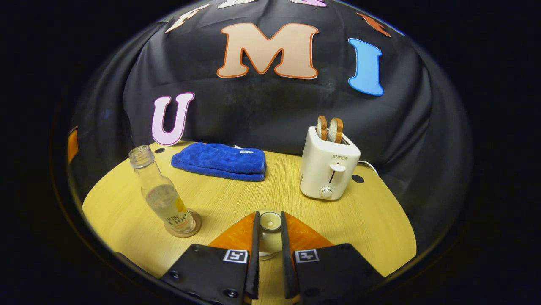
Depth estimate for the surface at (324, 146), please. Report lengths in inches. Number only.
11.5
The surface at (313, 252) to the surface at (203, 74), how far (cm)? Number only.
68.7
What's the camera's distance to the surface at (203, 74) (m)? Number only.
0.436
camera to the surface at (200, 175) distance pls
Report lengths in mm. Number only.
407
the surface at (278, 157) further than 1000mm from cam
No
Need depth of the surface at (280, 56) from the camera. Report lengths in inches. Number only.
14.8
